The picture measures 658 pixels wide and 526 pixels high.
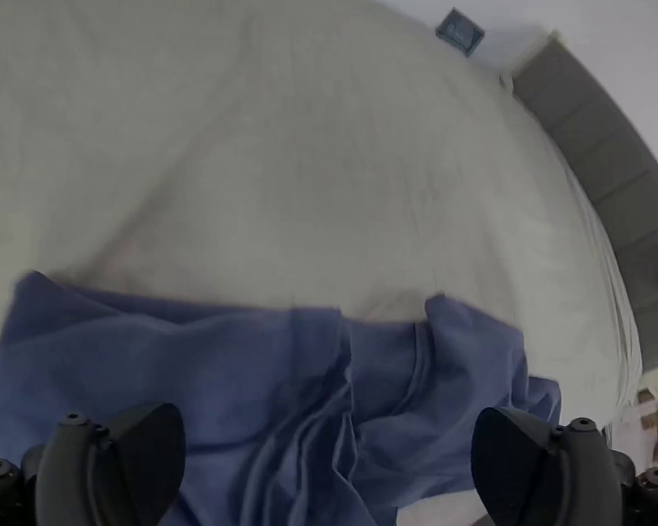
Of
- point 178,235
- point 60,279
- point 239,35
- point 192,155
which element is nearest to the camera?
point 60,279

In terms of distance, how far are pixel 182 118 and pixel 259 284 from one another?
0.157 meters

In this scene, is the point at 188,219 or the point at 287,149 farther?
the point at 287,149

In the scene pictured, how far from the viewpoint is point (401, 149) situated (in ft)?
1.202

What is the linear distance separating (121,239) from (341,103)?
11.29 inches

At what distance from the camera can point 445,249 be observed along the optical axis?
332 mm

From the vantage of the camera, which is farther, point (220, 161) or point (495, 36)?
point (495, 36)

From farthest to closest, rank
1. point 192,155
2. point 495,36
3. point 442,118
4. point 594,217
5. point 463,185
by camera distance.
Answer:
point 495,36
point 594,217
point 442,118
point 463,185
point 192,155

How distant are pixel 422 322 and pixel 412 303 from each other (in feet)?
0.076

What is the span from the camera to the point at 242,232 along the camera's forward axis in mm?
222

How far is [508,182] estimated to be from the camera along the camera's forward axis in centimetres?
50.0

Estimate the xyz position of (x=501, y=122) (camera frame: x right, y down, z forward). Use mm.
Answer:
(420, -342, 648)

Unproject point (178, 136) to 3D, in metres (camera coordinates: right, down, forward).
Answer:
(-0.120, -0.101, 0.223)

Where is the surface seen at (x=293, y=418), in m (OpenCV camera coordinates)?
(-0.021, 0.091, 0.171)

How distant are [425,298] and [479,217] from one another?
181 millimetres

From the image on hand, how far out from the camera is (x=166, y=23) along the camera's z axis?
26.7 centimetres

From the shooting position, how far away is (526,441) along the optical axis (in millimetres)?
67

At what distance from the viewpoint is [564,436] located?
5.9cm

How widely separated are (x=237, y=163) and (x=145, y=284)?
122 millimetres

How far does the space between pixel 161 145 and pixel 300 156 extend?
12.4cm

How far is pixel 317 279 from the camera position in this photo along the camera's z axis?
9.40 inches

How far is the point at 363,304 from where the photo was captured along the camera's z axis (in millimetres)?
251

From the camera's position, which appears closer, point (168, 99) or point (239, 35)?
point (168, 99)
